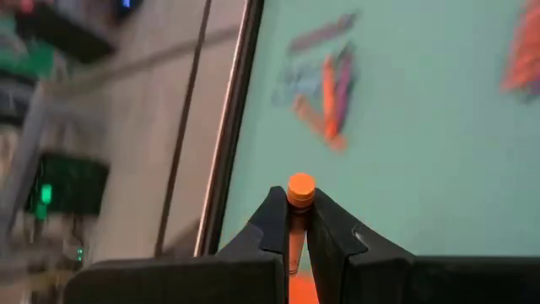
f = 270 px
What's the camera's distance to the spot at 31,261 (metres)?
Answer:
2.156m.
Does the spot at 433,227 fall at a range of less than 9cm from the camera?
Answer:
No.
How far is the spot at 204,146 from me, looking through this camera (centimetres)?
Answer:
168.5cm.
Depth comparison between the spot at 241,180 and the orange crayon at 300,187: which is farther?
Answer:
The spot at 241,180.
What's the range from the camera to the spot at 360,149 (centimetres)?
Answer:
27.8cm.
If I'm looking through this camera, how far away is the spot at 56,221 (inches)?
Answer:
90.3in.
